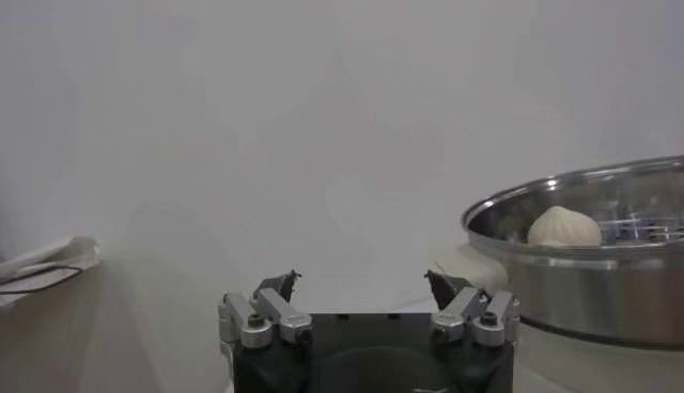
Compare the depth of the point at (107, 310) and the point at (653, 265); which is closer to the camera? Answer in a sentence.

From the camera's viewpoint, the closer of the point at (107, 310) and the point at (653, 265) is the point at (653, 265).

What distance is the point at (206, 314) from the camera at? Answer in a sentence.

Along the camera's viewing axis, the point at (206, 314) is 678 millimeters out.

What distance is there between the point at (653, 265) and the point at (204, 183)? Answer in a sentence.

The point at (204, 183) lies at a distance from the point at (653, 265) of about 616 millimeters.

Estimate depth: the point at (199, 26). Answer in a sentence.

In camera coordinates, the point at (199, 26) has a depth of 596 millimeters.

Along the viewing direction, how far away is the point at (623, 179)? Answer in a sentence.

Seen from the camera, the point at (623, 179) lies at a depth of 422 millimeters.

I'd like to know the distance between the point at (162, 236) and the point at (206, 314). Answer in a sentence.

The 3D distance between the point at (162, 236) and the point at (206, 314) comes to 172 millimeters.

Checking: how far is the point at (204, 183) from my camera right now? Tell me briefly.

The depth of the point at (204, 183) is 637 millimeters.

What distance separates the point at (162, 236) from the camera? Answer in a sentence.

In this image, the depth of the point at (162, 236) is roughly 647 millimeters.

